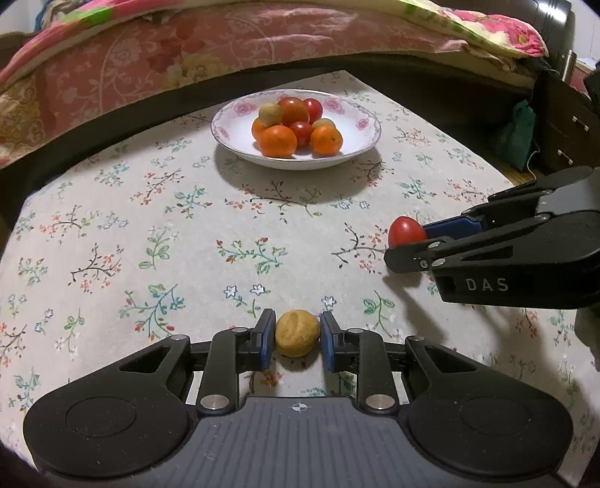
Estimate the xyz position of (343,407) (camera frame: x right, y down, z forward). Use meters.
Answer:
(0.010, 0.037, 0.061)

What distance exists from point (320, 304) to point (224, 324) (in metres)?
0.062

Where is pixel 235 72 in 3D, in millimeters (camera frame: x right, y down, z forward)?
(-89, -252, 322)

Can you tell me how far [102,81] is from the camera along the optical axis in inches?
9.39

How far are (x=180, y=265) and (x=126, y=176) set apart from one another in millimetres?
155

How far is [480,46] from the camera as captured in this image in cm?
48.8

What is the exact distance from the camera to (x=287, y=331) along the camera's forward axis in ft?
0.462

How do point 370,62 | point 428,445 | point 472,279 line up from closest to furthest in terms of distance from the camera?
point 428,445
point 472,279
point 370,62

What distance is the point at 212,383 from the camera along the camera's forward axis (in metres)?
0.069

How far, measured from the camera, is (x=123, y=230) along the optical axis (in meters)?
0.209

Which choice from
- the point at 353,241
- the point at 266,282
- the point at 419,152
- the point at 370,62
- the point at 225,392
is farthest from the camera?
the point at 370,62

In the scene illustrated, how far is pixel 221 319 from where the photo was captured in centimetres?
16.9

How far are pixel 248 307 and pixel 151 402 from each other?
0.397ft

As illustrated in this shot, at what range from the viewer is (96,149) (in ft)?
0.933

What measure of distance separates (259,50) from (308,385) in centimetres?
39.9

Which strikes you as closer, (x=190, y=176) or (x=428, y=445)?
(x=428, y=445)

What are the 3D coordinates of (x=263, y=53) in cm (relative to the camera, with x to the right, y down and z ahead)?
(-5.1, -28.1, 31.9)

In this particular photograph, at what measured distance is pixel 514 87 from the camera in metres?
0.707

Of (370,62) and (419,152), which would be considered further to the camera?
(370,62)

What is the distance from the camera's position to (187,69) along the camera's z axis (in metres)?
0.286

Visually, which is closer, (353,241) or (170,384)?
(170,384)

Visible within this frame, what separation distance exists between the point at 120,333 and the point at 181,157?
0.203 meters

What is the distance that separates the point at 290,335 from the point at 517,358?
0.172 metres
